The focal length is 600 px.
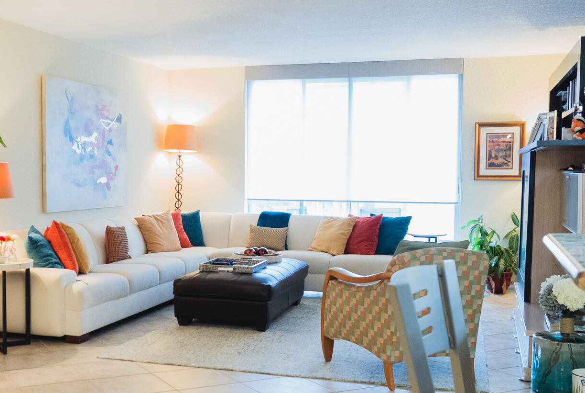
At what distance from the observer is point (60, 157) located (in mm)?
5861

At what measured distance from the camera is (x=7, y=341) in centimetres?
459

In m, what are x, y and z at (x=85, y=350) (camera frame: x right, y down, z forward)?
(-1.53, 1.14, 4.49)

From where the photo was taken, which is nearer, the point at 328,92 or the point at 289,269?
the point at 289,269

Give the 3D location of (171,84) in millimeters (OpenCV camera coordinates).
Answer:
(-1654, -1524, 8147)

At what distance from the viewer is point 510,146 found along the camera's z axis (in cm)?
694

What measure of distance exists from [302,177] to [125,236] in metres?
2.65

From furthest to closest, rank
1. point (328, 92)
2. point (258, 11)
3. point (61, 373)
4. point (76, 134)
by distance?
point (328, 92)
point (76, 134)
point (258, 11)
point (61, 373)

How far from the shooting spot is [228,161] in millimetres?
8019

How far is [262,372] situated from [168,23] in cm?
318

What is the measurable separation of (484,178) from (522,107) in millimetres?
934

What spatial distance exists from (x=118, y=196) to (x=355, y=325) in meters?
3.91

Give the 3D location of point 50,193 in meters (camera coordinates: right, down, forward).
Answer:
(-2.30, -0.03, 5.73)

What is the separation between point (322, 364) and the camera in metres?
4.17

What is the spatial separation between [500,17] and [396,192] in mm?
2851

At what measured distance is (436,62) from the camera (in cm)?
713

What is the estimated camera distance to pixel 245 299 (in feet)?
16.3

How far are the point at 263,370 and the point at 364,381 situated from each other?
68 centimetres

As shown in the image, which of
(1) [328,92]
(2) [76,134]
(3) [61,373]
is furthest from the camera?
(1) [328,92]

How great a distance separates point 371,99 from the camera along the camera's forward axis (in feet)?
24.5

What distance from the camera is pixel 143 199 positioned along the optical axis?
24.7ft

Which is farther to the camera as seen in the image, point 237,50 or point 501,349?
point 237,50
